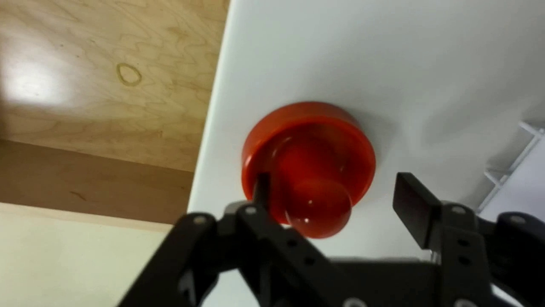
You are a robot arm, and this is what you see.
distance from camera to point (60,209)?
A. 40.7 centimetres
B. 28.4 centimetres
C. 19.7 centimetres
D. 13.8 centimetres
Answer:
B. 28.4 centimetres
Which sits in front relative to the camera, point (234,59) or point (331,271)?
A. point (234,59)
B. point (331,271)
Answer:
B. point (331,271)
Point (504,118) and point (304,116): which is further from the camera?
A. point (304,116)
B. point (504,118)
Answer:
B. point (504,118)
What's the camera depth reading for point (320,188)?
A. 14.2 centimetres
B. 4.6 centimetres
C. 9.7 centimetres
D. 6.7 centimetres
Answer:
A. 14.2 centimetres
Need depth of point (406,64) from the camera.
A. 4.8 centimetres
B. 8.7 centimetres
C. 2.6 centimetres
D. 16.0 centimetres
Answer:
D. 16.0 centimetres
